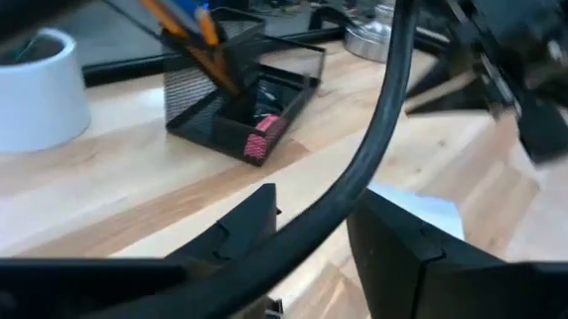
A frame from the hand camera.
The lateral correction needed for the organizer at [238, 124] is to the left.
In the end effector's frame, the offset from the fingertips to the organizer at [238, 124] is 5.0 cm left, 2.4 cm down and 16.9 cm forward.
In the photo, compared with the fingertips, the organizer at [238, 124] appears higher.
